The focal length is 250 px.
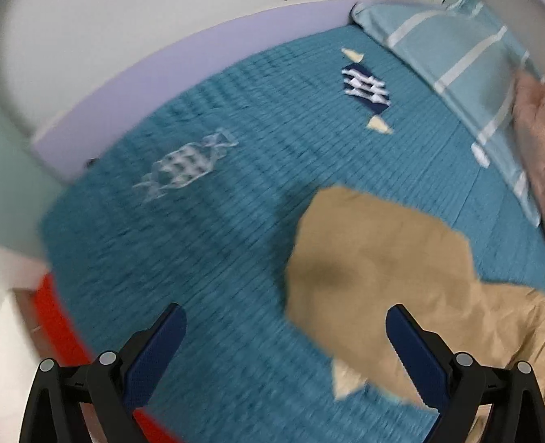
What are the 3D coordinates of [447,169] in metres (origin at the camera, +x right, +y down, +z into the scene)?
(0.229, -0.072, 0.267)

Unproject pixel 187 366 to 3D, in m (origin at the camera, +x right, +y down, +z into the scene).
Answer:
(-0.071, 0.116, 0.171)

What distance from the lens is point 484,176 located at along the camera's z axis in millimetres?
280

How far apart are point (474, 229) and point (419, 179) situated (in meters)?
0.11

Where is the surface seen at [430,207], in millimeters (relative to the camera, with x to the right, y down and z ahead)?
(180, -18, 244)

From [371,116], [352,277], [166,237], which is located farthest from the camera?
[371,116]

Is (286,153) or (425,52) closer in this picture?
(286,153)

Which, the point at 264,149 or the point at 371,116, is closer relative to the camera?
the point at 264,149

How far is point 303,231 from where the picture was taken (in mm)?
169

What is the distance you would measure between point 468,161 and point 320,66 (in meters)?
0.25

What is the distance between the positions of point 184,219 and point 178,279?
50 millimetres

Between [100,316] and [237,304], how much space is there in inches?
4.92

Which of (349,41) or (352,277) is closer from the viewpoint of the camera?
(352,277)

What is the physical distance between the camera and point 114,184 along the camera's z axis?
8.00 inches

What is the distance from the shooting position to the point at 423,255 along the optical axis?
160mm

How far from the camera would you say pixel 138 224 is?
0.20 m

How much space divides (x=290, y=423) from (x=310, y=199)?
0.20m

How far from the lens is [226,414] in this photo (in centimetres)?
16.1

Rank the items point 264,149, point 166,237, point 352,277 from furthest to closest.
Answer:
point 264,149 > point 166,237 > point 352,277

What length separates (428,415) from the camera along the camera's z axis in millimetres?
168

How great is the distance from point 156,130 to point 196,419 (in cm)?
27.2

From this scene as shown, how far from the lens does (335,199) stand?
16.9 cm

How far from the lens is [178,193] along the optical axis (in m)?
0.21
